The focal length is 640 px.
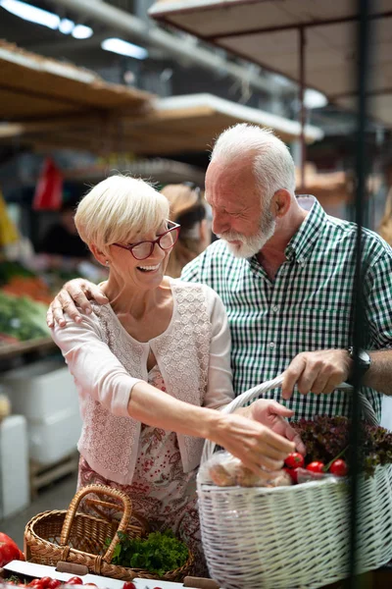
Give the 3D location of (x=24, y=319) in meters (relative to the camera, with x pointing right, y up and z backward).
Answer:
(-1.22, -0.18, -4.57)

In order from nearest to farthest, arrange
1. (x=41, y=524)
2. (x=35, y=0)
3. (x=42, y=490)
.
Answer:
(x=41, y=524) → (x=35, y=0) → (x=42, y=490)

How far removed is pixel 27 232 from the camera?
7.15m

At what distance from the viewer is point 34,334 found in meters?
4.50

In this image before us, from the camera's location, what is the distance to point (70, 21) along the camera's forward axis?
3.82 metres

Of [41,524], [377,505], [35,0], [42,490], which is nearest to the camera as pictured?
[377,505]

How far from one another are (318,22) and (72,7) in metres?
2.35

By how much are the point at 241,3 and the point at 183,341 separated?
1200mm

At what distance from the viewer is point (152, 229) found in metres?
1.42

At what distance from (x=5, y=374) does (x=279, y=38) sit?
2871mm

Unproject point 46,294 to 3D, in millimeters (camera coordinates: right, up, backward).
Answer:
(-1248, -4, -5355)

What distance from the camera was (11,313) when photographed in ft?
15.0

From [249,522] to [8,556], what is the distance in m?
0.72

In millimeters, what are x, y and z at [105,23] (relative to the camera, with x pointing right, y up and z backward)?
(-655, 1959, -4637)

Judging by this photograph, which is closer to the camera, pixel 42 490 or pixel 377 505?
pixel 377 505

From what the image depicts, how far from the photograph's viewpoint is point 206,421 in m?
1.21

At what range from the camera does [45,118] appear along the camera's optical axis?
4.18 metres

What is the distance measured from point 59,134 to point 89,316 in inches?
152

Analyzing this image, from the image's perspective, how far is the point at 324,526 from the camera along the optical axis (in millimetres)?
1198

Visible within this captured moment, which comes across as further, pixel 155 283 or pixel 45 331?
pixel 45 331

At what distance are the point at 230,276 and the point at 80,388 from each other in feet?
1.84

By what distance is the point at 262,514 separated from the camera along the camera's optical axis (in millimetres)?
1162

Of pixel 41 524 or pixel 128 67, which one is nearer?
pixel 41 524
